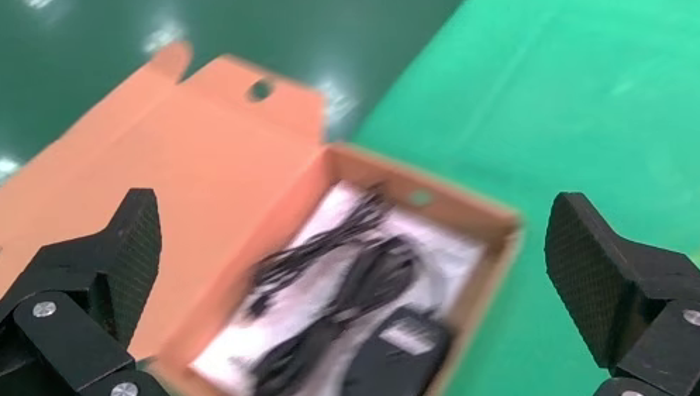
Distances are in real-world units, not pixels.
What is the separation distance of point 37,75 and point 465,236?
526 mm

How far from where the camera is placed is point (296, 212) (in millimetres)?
532

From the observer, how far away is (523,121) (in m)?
0.572

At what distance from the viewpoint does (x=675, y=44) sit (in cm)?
61.6

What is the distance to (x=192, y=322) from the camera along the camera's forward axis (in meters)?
0.462

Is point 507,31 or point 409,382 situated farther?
point 507,31

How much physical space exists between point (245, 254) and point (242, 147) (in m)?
0.127

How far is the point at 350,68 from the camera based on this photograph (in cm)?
64.4

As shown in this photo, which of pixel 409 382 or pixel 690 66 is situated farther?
pixel 690 66

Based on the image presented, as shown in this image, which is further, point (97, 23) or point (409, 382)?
point (97, 23)

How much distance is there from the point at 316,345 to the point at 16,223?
30.6 cm

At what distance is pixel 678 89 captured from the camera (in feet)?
1.899

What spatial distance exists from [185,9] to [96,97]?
169mm

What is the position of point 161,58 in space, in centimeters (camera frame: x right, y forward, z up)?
(-21.7, 68.6, 16.0)

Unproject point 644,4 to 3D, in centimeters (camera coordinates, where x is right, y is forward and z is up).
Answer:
(31.3, 65.8, 20.6)

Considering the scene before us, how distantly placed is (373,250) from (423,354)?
0.097m

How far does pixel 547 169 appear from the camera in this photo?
53.7 cm

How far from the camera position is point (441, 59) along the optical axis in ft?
2.089

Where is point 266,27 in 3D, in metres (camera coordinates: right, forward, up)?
(-0.098, 0.705, 0.199)

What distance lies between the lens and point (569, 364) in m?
0.445

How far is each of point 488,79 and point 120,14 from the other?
465 mm
